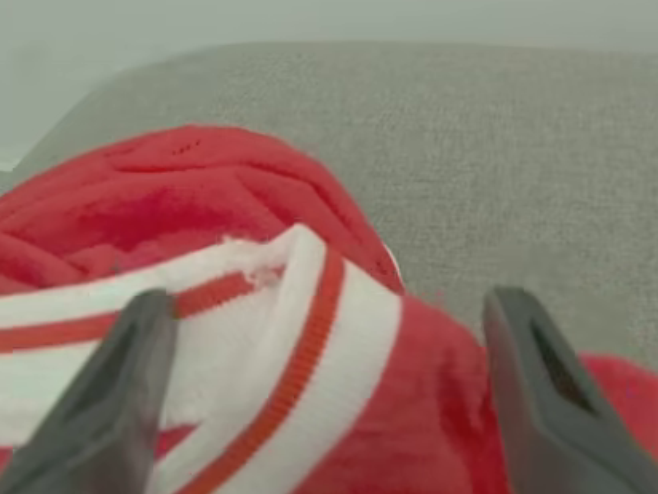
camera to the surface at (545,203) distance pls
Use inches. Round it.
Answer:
10in
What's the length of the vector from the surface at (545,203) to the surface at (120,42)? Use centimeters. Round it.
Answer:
46cm
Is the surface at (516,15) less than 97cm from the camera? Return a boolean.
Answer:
true
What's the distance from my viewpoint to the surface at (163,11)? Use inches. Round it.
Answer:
23in
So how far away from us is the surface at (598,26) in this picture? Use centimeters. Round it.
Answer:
50cm
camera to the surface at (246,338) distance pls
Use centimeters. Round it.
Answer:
9cm
